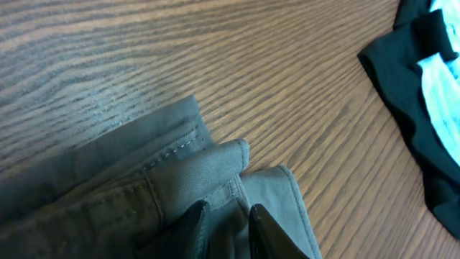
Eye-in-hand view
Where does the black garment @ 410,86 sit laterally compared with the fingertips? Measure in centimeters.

Right: 16.0 centimeters.

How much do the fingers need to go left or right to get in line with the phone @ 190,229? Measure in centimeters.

No phone visible.

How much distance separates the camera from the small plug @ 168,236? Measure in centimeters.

Not in the image.

